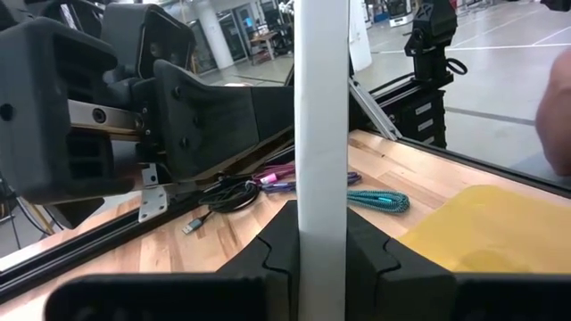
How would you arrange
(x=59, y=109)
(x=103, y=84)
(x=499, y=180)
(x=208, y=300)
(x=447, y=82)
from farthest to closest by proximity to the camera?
(x=447, y=82) > (x=499, y=180) > (x=103, y=84) > (x=59, y=109) > (x=208, y=300)

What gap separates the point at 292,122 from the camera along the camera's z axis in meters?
0.148

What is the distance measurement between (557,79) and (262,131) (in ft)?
1.739

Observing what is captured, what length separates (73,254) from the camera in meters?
0.456

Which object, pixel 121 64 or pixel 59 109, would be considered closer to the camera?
pixel 59 109

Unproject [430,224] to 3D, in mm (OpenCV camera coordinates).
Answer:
(121, 52, 243)

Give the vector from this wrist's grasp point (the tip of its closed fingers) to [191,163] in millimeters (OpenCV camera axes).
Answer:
(-57, -19, 30)

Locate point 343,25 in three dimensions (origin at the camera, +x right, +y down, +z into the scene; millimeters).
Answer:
(14, -35, 72)

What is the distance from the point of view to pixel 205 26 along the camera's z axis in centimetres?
427.7

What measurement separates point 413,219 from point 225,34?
15.222ft

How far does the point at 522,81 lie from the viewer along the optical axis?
2.265 meters

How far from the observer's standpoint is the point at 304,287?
0.079 m

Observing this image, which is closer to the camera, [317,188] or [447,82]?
[317,188]

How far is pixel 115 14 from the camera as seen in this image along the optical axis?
17.4 cm

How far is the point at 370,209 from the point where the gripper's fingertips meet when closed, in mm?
277

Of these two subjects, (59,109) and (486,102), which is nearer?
(59,109)

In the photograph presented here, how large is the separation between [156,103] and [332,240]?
0.345ft

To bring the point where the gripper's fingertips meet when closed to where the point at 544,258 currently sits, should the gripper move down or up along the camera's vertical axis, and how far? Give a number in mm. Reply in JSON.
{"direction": "down", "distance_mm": 55}

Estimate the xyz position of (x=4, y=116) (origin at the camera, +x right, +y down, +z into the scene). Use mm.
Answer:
(-89, -15, 90)

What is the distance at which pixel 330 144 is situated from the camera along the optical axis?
0.075m

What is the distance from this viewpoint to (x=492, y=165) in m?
0.373

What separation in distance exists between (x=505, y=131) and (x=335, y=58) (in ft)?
7.011

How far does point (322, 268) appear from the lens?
7.8 centimetres

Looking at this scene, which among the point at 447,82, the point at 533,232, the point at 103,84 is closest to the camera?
the point at 103,84

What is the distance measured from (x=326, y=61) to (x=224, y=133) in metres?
0.083

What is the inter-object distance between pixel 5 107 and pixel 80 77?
28 millimetres

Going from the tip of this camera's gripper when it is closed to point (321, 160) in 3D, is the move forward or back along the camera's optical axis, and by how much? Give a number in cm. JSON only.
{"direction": "back", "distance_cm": 3.4}
